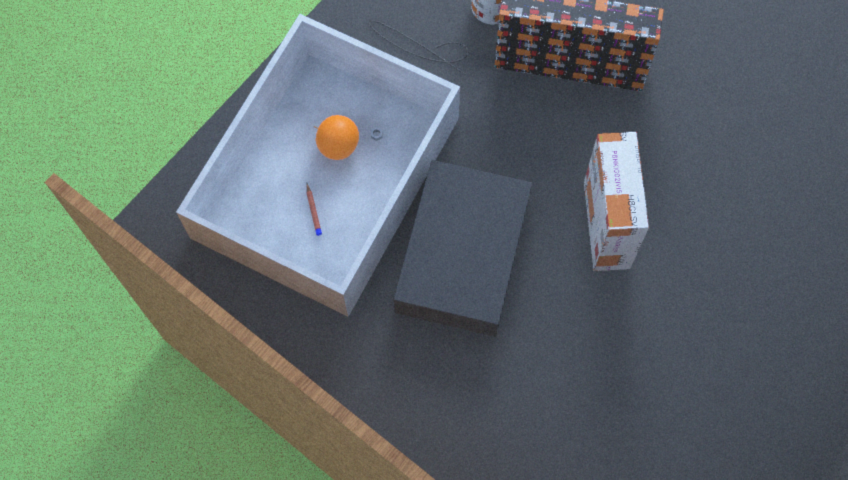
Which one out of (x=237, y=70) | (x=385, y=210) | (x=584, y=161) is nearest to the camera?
(x=385, y=210)

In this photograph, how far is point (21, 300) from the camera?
271.7cm

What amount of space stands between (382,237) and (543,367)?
1.088 feet

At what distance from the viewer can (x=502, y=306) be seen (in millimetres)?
1968

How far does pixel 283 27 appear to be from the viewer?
9.652 ft

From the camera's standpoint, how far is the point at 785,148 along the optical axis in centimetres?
213.6

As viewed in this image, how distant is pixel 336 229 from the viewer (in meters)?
2.089

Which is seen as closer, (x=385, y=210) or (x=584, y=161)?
(x=385, y=210)

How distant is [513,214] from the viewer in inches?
79.53

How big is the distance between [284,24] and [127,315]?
777mm

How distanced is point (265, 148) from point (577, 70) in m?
0.550

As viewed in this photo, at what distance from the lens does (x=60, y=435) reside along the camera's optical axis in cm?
261.5

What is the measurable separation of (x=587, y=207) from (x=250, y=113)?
1.902 ft

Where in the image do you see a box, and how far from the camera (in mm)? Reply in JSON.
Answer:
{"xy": [579, 40], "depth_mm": 2051}

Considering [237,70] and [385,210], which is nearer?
[385,210]

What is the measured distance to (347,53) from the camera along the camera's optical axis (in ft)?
6.954

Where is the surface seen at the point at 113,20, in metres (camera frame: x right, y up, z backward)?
(-0.732, 0.517, -2.952)

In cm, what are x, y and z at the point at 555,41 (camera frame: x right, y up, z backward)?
(21.7, 32.8, -206.8)
